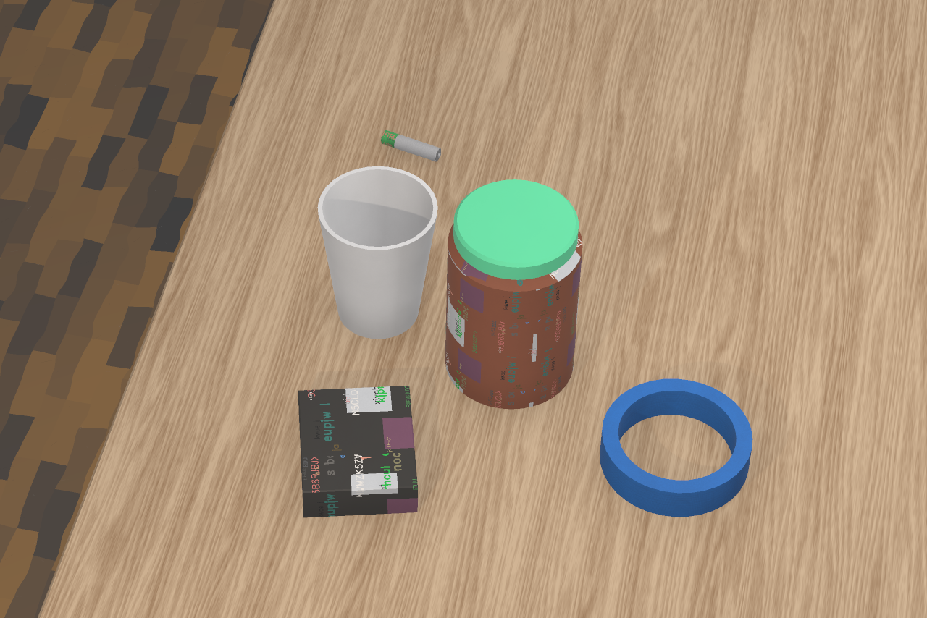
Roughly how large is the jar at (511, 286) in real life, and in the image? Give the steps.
Real span ≈ 15.3 cm
Endpoints: (503, 408), (519, 180)
Apparent span = √((519 − 503)² + (408 − 180)²) = 229 px
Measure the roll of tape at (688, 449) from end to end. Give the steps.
Real span ≈ 9.5 cm
Endpoints: (601, 438), (749, 457)
Apparent span = √((749 − 601)² + (457 − 438)²) = 149 px
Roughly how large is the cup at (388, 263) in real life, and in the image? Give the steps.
Real span ≈ 11.5 cm
Endpoints: (369, 166), (402, 332)
Apparent span = √((402 − 369)² + (332 − 166)²) = 169 px
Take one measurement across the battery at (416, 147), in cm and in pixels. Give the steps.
Real span ≈ 4.6 cm
Endpoints: (381, 136), (440, 155)
Apparent span = √((440 − 381)² + (155 − 136)²) = 62 px
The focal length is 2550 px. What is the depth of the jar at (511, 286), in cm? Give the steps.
Distance from the camera = focal length × real span / apparent span = 2550 × 15.3 / 229 = 170.4 cm
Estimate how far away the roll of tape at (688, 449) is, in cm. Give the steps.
Distance from the camera = focal length × real span / apparent span = 2550 × 9.5 / 149 = 162.6 cm
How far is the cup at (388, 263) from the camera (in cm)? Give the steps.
Distance from the camera = focal length × real span / apparent span = 2550 × 11.5 / 169 = 173.5 cm
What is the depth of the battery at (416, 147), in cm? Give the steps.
Distance from the camera = focal length × real span / apparent span = 2550 × 4.6 / 62 = 189.2 cm
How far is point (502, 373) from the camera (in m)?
1.65
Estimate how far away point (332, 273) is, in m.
1.70
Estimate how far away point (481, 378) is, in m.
1.66
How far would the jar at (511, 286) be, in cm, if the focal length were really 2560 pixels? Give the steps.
Distance from the camera = focal length × real span / apparent span = 2560 × 15.3 / 229 = 171.0 cm
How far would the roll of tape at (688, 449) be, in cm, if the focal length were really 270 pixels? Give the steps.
Distance from the camera = focal length × real span / apparent span = 270 × 9.5 / 149 = 17.2 cm
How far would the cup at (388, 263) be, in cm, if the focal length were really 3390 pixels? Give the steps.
Distance from the camera = focal length × real span / apparent span = 3390 × 11.5 / 169 = 230.7 cm
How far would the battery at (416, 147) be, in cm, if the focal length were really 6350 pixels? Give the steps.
Distance from the camera = focal length × real span / apparent span = 6350 × 4.6 / 62 = 471.1 cm
